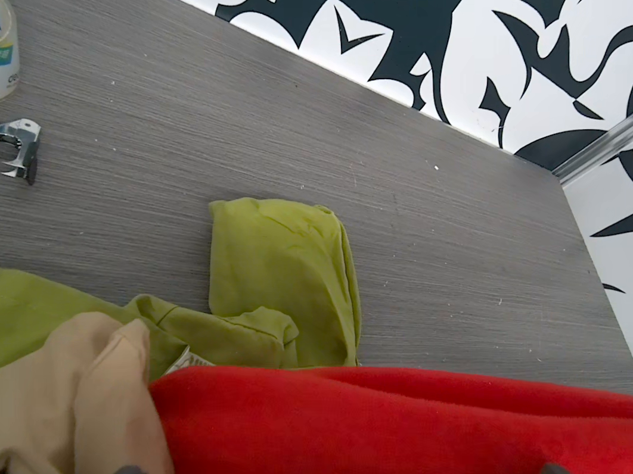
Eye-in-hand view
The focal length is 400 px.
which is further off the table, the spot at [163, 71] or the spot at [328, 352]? The spot at [328, 352].
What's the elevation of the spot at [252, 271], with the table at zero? 0.040 m.
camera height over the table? 0.316 m.
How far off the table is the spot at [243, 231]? 0.051 m.
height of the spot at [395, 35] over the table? 0.064 m.
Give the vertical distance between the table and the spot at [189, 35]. 0.000 m.
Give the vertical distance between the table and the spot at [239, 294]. 0.031 m.
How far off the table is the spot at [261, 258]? 0.044 m.
